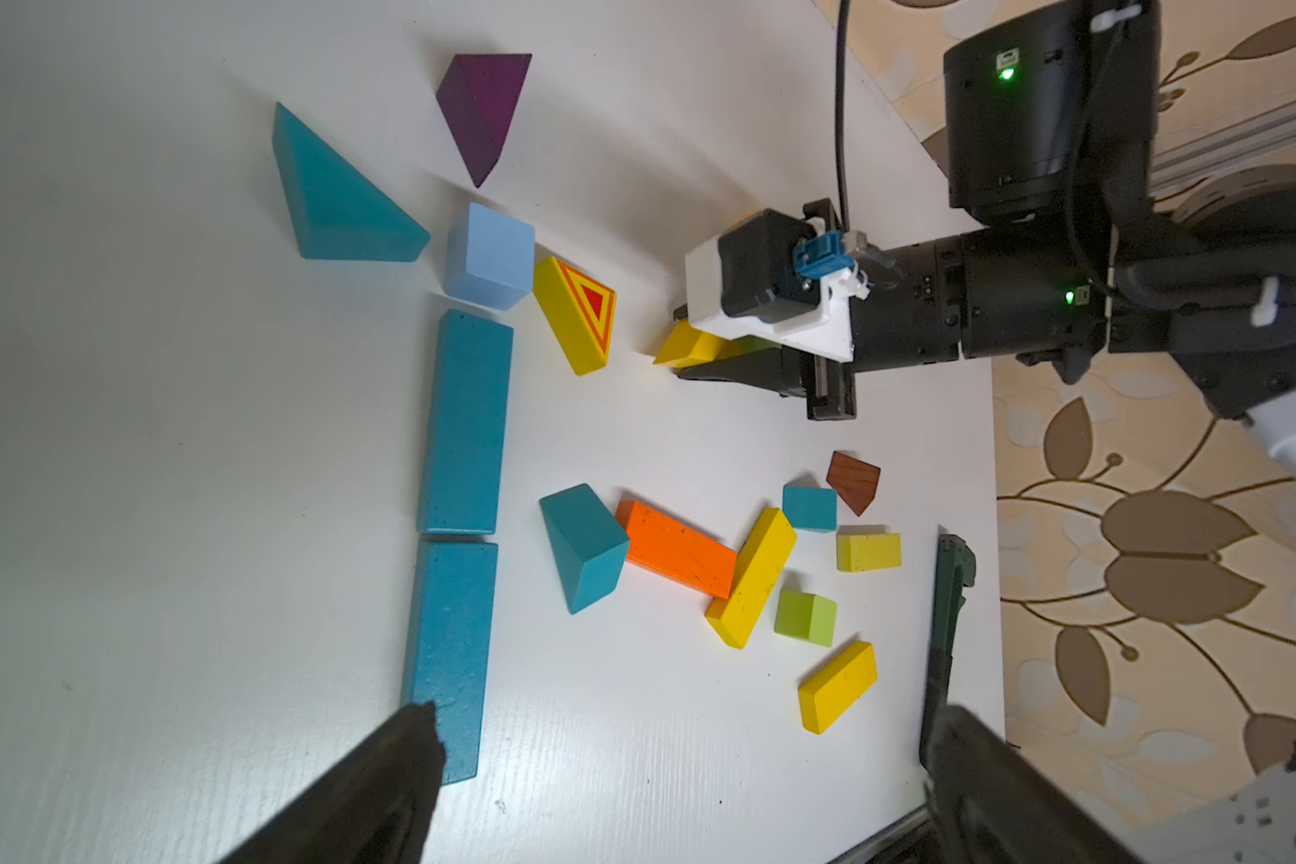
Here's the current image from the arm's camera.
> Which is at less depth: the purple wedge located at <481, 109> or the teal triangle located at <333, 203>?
I'd say the teal triangle.
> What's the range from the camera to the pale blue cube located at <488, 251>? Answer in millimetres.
Somewhere near 213 millimetres.
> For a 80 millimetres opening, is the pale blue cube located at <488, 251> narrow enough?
Yes.
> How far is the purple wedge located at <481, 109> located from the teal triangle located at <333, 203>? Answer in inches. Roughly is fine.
3 inches or so.
